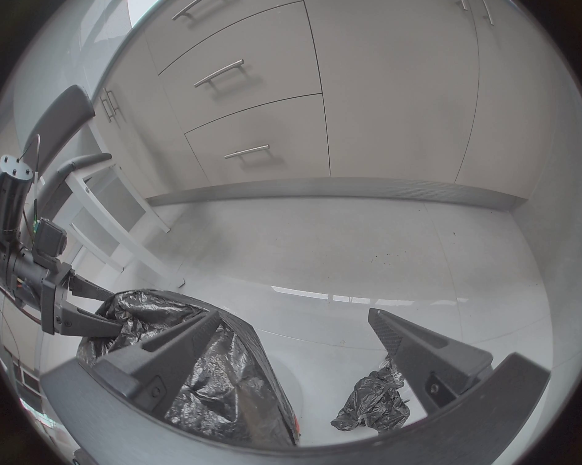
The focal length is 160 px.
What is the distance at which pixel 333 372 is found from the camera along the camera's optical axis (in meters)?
0.228

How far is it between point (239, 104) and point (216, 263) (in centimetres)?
45.7

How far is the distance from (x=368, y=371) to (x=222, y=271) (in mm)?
430

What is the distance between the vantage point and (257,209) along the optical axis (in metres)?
0.600

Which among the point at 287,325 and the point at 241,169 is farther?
the point at 241,169

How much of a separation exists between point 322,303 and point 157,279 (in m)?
0.569

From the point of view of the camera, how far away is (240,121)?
1.229 ft

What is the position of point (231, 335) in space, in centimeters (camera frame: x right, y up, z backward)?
(-3.7, -6.4, -8.5)

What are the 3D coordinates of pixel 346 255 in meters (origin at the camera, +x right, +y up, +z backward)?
(0.142, -0.058, -0.391)

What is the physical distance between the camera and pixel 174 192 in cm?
67.0

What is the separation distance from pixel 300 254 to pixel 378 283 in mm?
206

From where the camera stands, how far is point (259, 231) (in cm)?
51.4

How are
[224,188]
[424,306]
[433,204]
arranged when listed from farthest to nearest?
[224,188]
[433,204]
[424,306]

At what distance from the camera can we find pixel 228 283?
403 millimetres

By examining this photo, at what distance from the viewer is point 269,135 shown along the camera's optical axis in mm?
394

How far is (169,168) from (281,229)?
1.856 feet

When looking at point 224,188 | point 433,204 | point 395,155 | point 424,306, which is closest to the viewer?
point 424,306

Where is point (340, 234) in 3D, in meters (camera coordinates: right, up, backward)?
(0.140, -0.006, -0.438)

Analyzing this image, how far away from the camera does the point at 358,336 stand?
10.32 inches

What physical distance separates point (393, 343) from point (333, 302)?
27.8cm

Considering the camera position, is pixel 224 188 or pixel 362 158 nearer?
pixel 362 158

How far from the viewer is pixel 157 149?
19.20 inches
